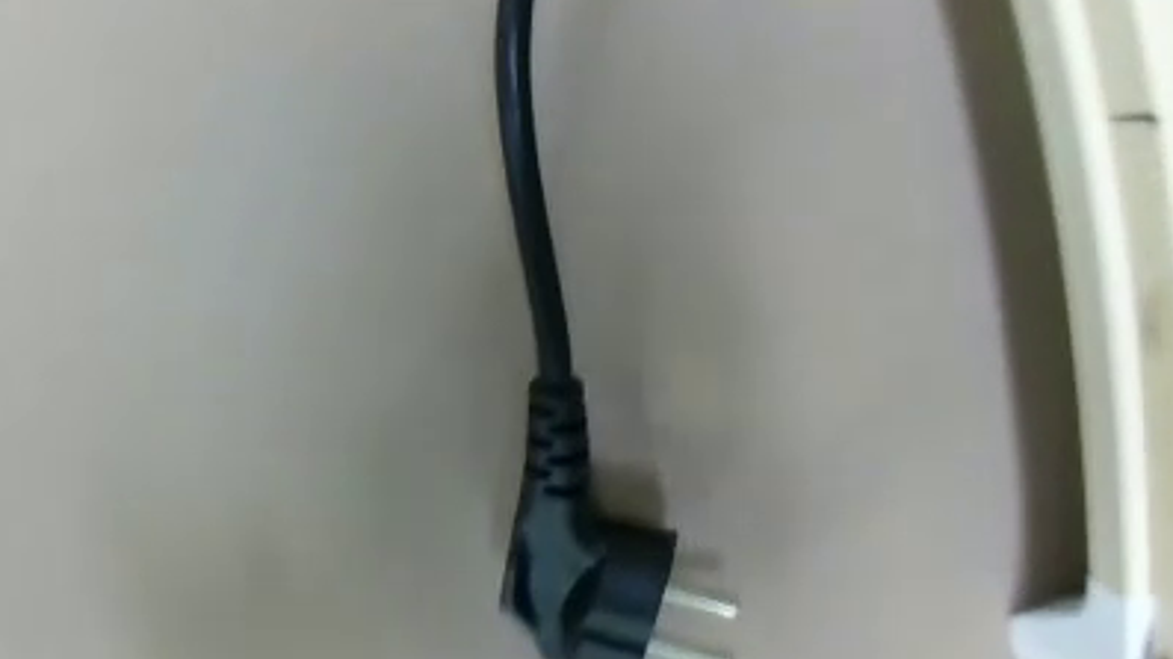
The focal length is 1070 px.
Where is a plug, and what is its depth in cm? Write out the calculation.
Pixel: (589, 574)
Endpoints: (507, 611), (634, 524)
Span in pixels = sqrt((634 - 507)**2 + (611 - 524)**2) = 154 px
True span ~ 3.3 cm
Distance = focal length * true span / span in pixels = 1070 * 3.3 / 154 = 22.9 cm
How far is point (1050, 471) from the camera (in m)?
0.239
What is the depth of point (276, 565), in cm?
24.1
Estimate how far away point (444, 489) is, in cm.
23.7
